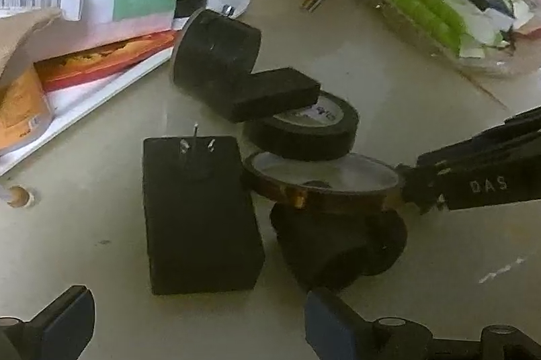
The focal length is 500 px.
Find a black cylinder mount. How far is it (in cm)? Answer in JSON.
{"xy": [225, 58], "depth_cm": 30.3}
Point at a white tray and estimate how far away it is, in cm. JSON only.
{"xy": [49, 131], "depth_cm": 28.0}
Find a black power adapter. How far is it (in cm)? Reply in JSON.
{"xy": [201, 219], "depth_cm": 24.1}
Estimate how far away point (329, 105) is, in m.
0.32
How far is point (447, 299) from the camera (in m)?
0.26
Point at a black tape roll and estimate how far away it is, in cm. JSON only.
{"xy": [302, 125], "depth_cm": 29.0}
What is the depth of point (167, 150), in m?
0.27
